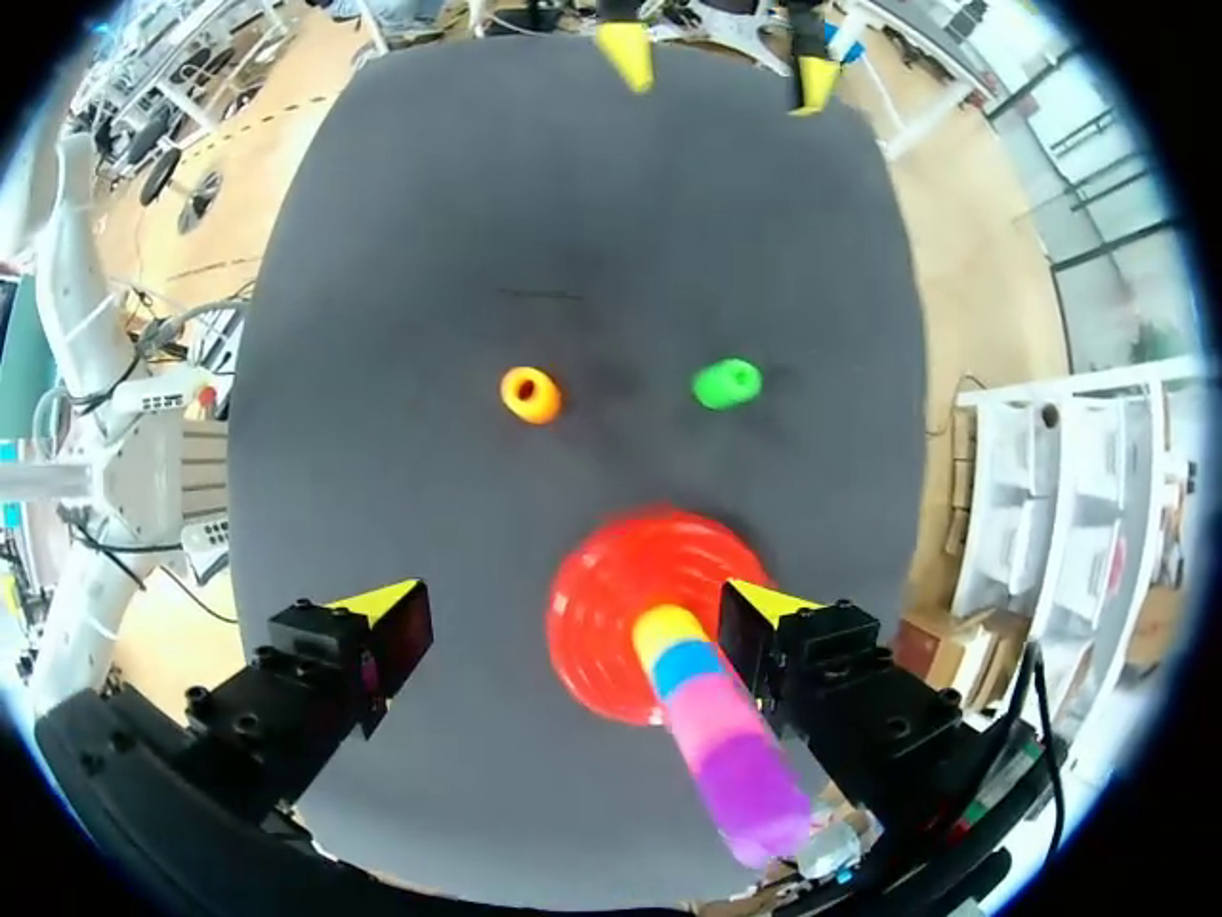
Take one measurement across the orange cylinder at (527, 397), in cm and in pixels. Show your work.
Actual size ~ 2.9 cm
Edges: (513, 412), (548, 377)
Size in pixels = sqrt((548 - 513)**2 + (412 - 377)**2) = 49 px
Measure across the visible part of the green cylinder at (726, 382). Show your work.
Actual size ~ 2.9 cm
Edges: (720, 362), (734, 406)
Size in pixels = sqrt((734 - 720)**2 + (406 - 362)**2) = 46 px
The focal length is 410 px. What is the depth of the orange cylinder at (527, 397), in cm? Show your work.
Depth = focal length * actual size / size in pixels = 410 * 2.9 / 49 = 24.3 cm
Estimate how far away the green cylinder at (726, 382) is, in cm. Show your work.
Depth = focal length * actual size / size in pixels = 410 * 2.9 / 46 = 25.8 cm
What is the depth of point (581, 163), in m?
0.288
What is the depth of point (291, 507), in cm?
28.6
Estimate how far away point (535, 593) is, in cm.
28.7
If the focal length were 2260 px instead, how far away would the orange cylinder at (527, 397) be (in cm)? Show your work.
Depth = focal length * actual size / size in pixels = 2260 * 2.9 / 49 = 133.8 cm
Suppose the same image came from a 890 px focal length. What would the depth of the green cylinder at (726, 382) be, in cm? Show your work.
Depth = focal length * actual size / size in pixels = 890 * 2.9 / 46 = 56.1 cm
